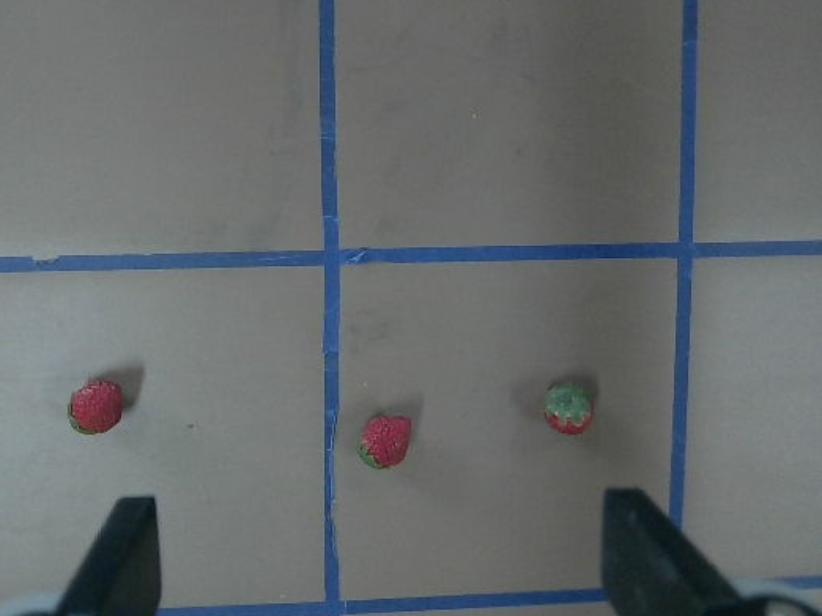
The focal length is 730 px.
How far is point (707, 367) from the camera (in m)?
0.494
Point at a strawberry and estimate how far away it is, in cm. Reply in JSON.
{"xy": [95, 405], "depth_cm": 44.4}
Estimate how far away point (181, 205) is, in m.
0.464
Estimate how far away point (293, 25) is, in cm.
45.7
